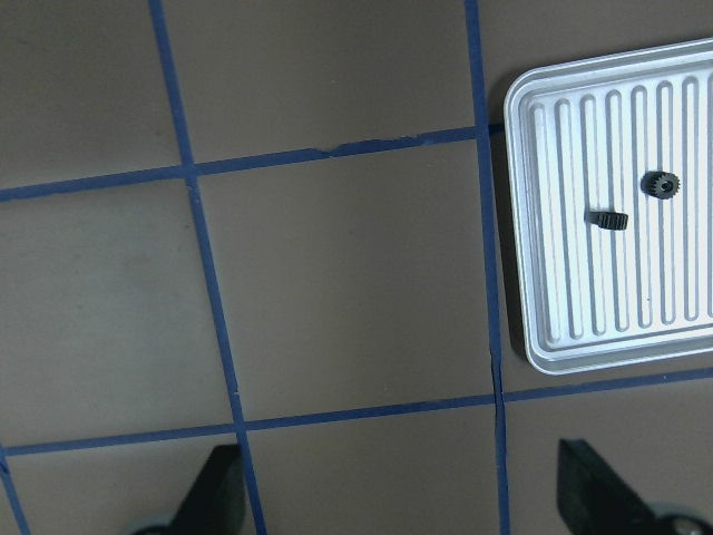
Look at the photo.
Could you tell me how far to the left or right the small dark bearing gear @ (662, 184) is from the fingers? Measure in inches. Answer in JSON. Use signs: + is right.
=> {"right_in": 9.2}
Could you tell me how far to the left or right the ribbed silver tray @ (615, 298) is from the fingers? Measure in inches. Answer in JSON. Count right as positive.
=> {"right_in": 8.3}
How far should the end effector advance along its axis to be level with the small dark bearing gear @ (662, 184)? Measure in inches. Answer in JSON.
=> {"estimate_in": 10.7}
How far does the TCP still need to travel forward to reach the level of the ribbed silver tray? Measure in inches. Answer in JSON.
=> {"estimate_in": 11.5}
